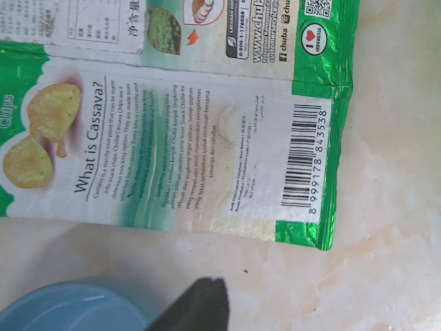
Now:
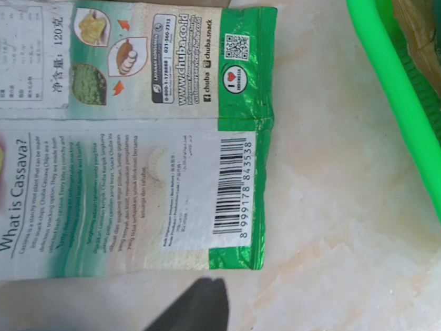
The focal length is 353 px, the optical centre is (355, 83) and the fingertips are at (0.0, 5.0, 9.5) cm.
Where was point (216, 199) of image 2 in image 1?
[285, 168]
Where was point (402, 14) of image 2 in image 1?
out of view
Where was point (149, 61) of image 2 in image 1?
[225, 11]
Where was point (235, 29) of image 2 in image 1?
out of view
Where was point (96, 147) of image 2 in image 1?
[168, 98]
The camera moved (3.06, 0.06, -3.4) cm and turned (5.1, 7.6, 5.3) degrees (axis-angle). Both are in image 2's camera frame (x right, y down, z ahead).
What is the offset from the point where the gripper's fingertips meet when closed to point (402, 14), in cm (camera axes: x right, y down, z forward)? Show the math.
Same point in image 1: out of view, so can't triangulate
Estimated depth ≈ 26.4 cm
Right of the camera ≈ 3.5 cm
Down from the camera ≈ -4.9 cm
From the fingertips = (right, down, depth) - fingertips = (3.5, -4.9, 26.4) - (0.0, 5.0, 9.5) = (3.5, -9.9, 16.9) cm
Between the fingers? no
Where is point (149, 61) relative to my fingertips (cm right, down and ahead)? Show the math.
Same point in image 1: (225, 11)
Lens distortion: small
Corrected for the turn = (225, 11) rotated by (-5.1, -7.6, -5.3) degrees = (166, 55)
Shift in x = 166 - 149 = 17 px
Pixels from centre = 166 - 355 = -189 px
Depth = (focal length × move right - pixels from centre × move ahead) / shift = (353 × 3.06 - (-189) × (-3.4)) / 17 = (1080.18 - 642.6) / 17 = 437.58 / 17 = 25.7 cm
Right of the camera = (x - centre x) × depth / focal length = (149 - 355) × 25.7 / 353 = -15.0 cm
Down from the camera = (y - centre y) × depth / focal length = (61 - 83) × 25.7 / 353 = -1.6 cm
From the fingertips = (right, down, depth) - fingertips = (-15.0, -1.6, 25.7) - (0.0, 5.0, 9.5) = (-15.0, -6.6, 16.2) cm
Between the fingers? no
